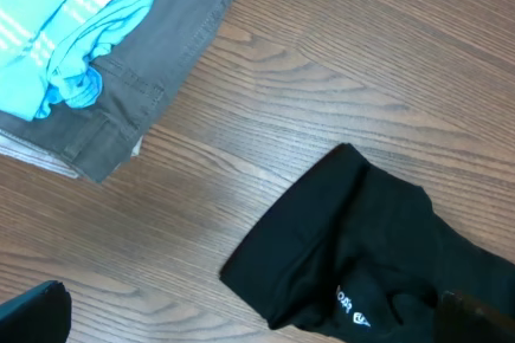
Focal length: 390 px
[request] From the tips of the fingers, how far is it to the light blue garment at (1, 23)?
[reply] 0.294 metres.
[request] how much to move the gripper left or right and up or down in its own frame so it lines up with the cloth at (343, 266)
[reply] Right 0.095 metres, down 0.201 metres.
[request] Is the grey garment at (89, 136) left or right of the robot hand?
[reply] Left.
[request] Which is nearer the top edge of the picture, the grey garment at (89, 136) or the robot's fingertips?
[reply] The grey garment at (89, 136).
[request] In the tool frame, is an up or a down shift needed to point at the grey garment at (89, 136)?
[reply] Down.
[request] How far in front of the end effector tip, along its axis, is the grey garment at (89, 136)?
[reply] 0.212 metres.
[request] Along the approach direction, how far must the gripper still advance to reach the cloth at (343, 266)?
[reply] 0.249 metres.
